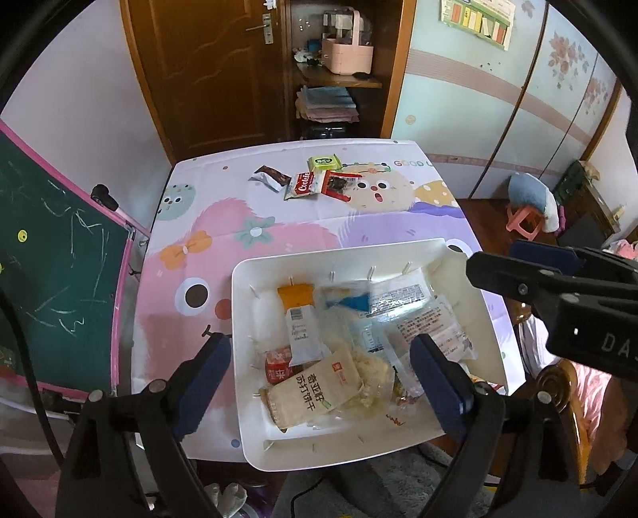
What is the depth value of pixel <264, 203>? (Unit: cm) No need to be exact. 46
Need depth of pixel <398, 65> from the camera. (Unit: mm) 628
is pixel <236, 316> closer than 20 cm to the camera no
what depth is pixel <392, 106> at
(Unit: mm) 791
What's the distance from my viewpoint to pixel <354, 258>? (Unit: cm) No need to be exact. 32
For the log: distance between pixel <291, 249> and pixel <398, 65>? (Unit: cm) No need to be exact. 82
